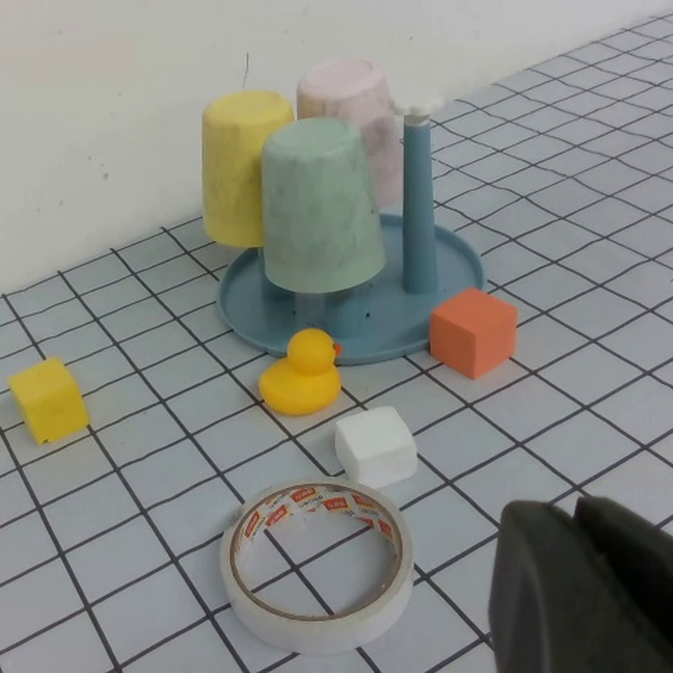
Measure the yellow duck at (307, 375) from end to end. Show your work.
Actual size ≈ 5.2 cm
Edges: (277, 412), (334, 344)
Size in pixels = √((334 − 277)² + (412 − 344)²) = 89 px
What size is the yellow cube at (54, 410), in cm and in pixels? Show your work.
Actual size ≈ 4.7 cm
Edges: (34, 366), (66, 435)
Size in pixels = √((66 − 34)² + (435 − 366)²) = 76 px
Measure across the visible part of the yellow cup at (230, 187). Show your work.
Actual size ≈ 10.1 cm
Edges: (217, 242), (255, 91)
Size in pixels = √((255 − 217)² + (242 − 91)²) = 156 px
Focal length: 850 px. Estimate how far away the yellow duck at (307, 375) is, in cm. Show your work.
Depth = focal length × actual size ÷ size in pixels = 850 × 5.2 ÷ 89 = 49.7 cm
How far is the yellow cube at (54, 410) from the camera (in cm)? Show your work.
Depth = focal length × actual size ÷ size in pixels = 850 × 4.7 ÷ 76 = 52.6 cm
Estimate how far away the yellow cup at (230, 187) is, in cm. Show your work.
Depth = focal length × actual size ÷ size in pixels = 850 × 10.1 ÷ 156 = 55.0 cm
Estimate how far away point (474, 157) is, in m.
0.761
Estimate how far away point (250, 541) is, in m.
0.435
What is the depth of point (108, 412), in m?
0.542
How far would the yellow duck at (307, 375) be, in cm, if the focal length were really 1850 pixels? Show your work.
Depth = focal length × actual size ÷ size in pixels = 1850 × 5.2 ÷ 89 = 108.1 cm
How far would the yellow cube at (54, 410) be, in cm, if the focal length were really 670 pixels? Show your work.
Depth = focal length × actual size ÷ size in pixels = 670 × 4.7 ÷ 76 = 41.4 cm
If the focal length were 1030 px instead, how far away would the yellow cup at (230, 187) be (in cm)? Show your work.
Depth = focal length × actual size ÷ size in pixels = 1030 × 10.1 ÷ 156 = 66.7 cm
